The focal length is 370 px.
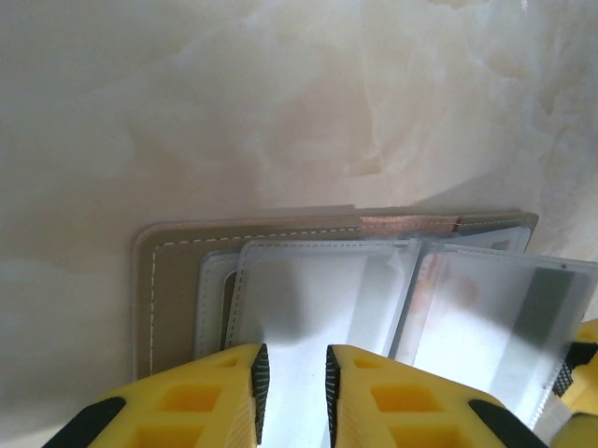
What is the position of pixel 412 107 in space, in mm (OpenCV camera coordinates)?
(32, -32, 99)

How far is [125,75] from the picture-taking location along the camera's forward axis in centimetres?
6.2

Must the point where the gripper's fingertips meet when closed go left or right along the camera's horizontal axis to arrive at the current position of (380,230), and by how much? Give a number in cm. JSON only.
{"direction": "right", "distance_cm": 2.5}

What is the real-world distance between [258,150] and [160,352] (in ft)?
0.17

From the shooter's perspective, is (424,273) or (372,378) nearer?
(372,378)

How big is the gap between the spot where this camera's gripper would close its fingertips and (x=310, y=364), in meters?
0.01

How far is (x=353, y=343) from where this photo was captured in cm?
11.1

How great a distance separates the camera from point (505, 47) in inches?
4.31

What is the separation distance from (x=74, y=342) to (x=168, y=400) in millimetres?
24

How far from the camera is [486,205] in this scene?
138 millimetres

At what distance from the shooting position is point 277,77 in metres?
0.08

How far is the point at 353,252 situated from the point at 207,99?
55 mm

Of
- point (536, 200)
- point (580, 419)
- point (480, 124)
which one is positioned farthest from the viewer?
point (536, 200)

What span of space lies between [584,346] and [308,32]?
0.434 feet

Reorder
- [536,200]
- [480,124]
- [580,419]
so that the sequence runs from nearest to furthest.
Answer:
[580,419] → [480,124] → [536,200]

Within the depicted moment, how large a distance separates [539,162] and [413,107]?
8.2 cm

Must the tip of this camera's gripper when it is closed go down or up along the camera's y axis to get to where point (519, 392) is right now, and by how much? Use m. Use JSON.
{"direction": "down", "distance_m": 0.019}

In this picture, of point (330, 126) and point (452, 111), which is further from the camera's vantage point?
point (452, 111)

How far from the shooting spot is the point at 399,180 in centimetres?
10.7

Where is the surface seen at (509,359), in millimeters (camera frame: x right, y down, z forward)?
(69, 42, 116)

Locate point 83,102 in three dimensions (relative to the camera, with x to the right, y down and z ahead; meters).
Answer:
(-0.035, -0.021, 0.060)

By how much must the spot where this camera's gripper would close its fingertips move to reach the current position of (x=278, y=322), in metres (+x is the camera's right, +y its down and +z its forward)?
(-0.004, -0.010, 0.000)

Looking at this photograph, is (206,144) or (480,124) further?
(480,124)

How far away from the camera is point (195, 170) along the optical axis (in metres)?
0.07

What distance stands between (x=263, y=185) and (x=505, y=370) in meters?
0.10

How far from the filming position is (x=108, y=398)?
63 millimetres

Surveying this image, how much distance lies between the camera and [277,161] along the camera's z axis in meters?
0.08
